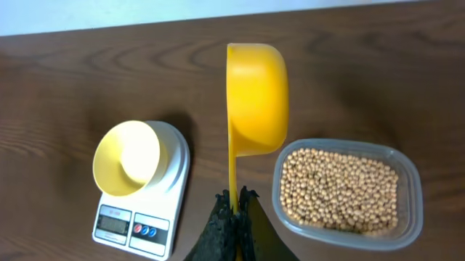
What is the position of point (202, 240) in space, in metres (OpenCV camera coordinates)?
(-0.008, 0.032, 0.067)

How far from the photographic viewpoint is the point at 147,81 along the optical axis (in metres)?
0.51

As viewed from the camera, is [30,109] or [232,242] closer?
[232,242]

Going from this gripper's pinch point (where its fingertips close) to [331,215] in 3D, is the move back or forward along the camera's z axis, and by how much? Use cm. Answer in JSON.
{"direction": "forward", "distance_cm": 19.1}

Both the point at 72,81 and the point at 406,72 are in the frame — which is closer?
the point at 406,72

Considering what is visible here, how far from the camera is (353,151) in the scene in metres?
0.30

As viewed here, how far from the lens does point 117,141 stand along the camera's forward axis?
39.3 cm

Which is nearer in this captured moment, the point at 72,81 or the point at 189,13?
the point at 189,13

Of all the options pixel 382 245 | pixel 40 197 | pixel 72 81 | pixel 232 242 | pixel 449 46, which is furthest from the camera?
pixel 72 81

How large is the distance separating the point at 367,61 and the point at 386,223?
0.26 meters

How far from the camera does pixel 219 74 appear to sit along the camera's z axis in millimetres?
467

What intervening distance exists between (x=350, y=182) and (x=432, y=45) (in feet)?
0.92

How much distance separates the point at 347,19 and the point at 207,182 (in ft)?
1.28

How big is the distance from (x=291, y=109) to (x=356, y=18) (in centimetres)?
21.4

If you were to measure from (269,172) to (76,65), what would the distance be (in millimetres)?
554

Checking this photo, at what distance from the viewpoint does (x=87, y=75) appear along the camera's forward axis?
56.9 cm

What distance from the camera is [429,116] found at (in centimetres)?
34.5

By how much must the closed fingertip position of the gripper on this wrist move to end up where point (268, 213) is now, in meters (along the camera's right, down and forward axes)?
(0.058, 0.094, 0.264)

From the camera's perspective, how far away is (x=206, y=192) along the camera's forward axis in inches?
15.50

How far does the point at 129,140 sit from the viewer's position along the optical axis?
15.76 inches

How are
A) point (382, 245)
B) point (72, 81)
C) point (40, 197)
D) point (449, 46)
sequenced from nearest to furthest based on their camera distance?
point (382, 245) < point (449, 46) < point (40, 197) < point (72, 81)

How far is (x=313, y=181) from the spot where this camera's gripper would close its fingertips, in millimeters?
233

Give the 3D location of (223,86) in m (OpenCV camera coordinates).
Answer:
(-0.013, -0.084, 0.455)

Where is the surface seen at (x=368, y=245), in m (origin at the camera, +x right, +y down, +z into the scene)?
(0.151, 0.127, 0.254)

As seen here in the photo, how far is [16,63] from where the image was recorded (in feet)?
2.18

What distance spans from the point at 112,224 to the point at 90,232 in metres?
0.07

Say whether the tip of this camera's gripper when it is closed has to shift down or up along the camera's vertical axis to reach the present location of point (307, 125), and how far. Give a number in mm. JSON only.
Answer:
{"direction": "up", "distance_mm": 40}
